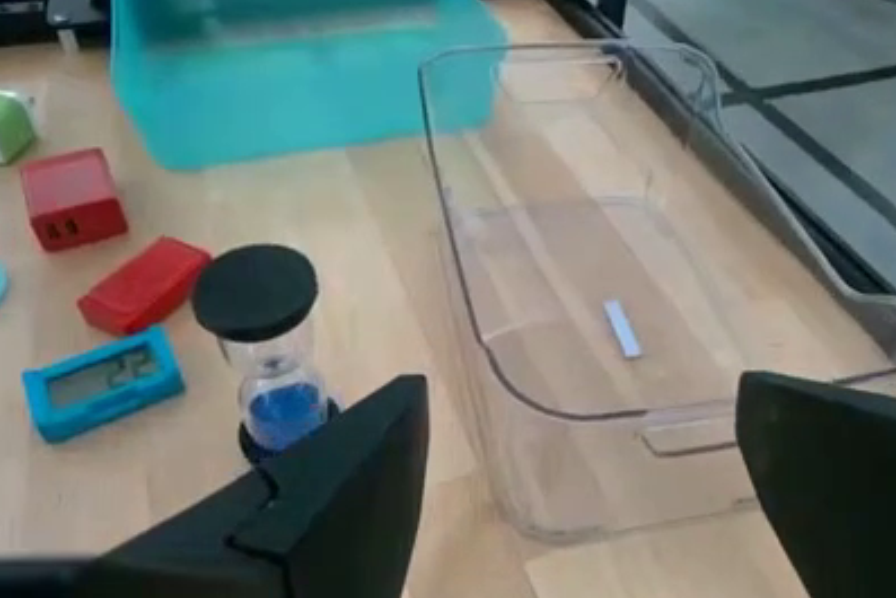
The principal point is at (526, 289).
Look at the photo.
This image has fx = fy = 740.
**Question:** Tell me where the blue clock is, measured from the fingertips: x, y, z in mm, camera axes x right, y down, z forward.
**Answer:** (-204, 28, 234)

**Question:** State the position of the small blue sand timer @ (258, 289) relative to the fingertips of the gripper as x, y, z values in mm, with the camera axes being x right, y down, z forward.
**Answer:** (-109, -15, 165)

